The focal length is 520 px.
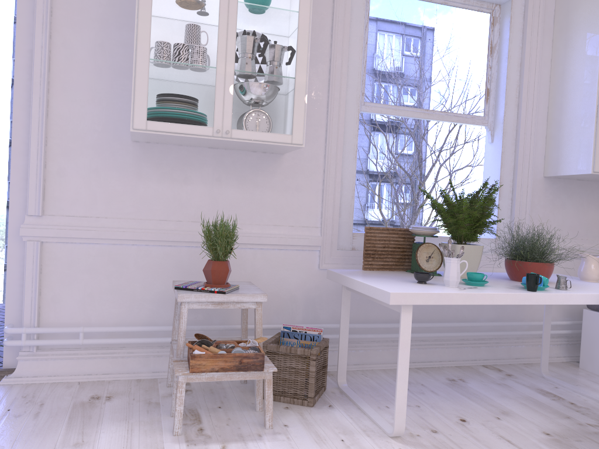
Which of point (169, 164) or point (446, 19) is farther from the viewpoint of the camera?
point (446, 19)

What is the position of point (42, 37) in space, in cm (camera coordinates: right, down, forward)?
(-126, -92, 254)

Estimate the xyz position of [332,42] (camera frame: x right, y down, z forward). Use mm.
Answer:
(190, -1042, 2977)

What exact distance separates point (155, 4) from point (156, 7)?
0.01 meters

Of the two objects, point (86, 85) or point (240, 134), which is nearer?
point (240, 134)

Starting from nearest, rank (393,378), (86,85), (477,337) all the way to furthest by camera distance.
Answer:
1. (86,85)
2. (393,378)
3. (477,337)

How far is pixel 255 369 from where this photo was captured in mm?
2123

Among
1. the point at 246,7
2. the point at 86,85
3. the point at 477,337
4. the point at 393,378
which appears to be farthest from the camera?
the point at 477,337

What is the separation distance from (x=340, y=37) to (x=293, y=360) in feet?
6.00

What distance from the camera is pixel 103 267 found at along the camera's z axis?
106 inches

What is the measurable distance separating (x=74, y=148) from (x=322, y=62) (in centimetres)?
143

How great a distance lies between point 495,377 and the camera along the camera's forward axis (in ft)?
10.0

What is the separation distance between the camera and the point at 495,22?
346 cm

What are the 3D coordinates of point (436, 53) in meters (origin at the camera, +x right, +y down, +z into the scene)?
(0.89, -1.11, 3.36)

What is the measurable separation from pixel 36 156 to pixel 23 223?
1.14 ft

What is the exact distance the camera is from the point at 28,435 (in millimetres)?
1999

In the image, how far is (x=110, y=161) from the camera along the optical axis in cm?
268

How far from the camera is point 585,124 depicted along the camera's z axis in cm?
315

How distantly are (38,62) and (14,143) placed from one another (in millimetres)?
416

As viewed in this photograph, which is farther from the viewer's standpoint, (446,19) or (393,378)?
(446,19)

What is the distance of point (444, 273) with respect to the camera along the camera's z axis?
2305 millimetres

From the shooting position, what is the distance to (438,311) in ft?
10.7

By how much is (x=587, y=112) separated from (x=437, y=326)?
1.59 metres
